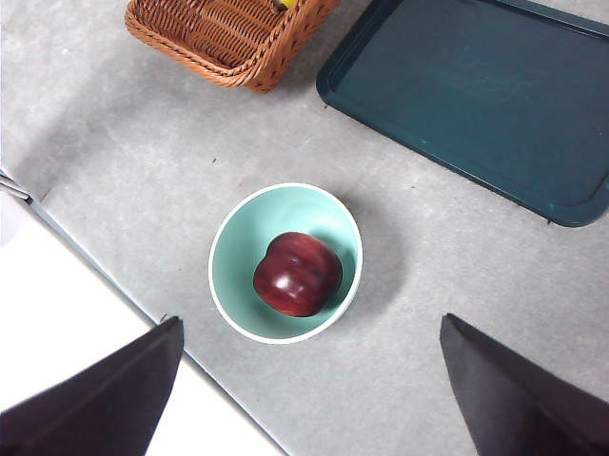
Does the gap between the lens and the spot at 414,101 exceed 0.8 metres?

no

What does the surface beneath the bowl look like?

Mottled grey, like concrete or stone

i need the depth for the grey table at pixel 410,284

0.333 metres

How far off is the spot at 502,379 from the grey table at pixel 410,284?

0.248 metres

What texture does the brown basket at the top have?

A woven, wicker-like texture

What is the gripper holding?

Nothing

